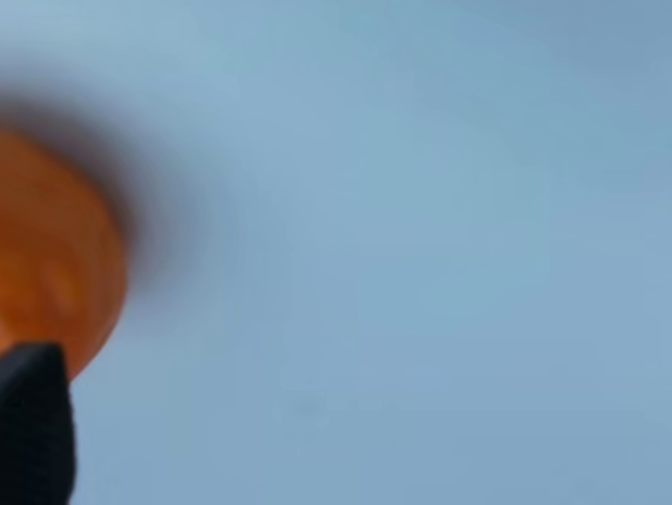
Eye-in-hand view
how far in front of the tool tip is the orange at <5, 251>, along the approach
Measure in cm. 7.6 centimetres
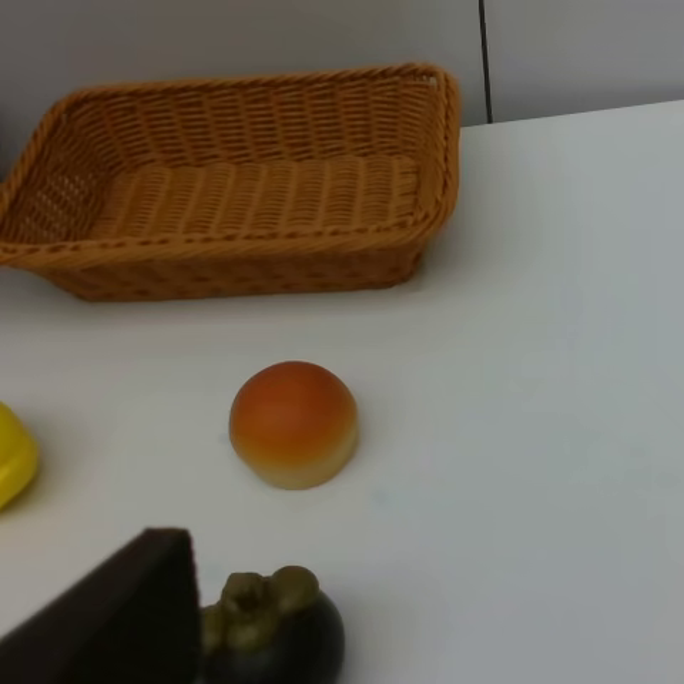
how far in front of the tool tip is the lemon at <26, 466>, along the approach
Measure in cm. 29.8 centimetres
